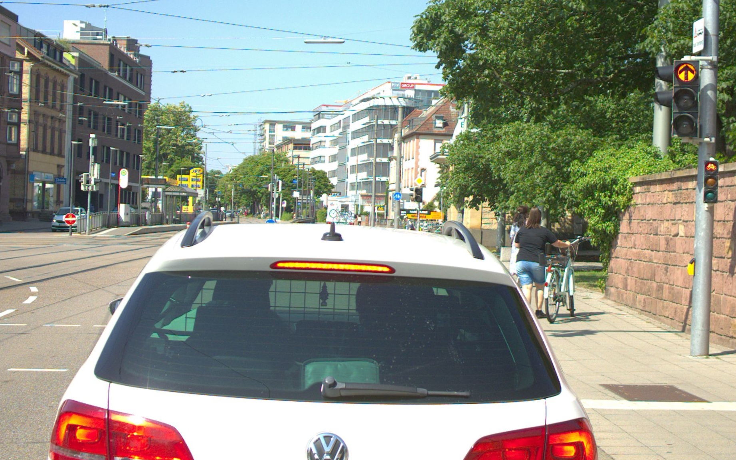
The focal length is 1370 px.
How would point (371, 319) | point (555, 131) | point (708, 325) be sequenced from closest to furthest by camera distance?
point (371, 319) → point (708, 325) → point (555, 131)

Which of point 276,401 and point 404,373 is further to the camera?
point 404,373

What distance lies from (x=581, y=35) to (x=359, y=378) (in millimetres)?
22821

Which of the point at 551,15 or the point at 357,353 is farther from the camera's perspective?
the point at 551,15

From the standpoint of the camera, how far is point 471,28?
90.1 ft

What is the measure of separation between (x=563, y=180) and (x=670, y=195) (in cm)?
1965

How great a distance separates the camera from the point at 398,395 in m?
3.65

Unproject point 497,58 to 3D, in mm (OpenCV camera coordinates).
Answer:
(2621, -3455, 27752)

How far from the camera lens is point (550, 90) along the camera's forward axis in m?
29.4

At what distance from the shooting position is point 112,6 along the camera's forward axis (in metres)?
27.4

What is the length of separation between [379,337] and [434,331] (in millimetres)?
199

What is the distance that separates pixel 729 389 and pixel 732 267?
4.67 m

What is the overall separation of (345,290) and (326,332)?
7.5 inches

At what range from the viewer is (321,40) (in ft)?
190

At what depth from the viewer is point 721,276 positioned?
1672 cm

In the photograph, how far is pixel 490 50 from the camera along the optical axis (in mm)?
28106

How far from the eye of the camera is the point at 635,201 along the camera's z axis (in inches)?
832

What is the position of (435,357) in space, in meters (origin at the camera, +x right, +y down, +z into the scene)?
(0.18, 0.35, 3.73)

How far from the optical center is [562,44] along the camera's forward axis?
25958 mm

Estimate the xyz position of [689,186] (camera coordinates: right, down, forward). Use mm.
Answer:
(4333, -582, 18451)

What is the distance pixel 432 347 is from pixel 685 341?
533 inches

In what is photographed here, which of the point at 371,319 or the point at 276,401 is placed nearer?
the point at 276,401

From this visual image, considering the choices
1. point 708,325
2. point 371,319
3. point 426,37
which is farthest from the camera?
point 426,37
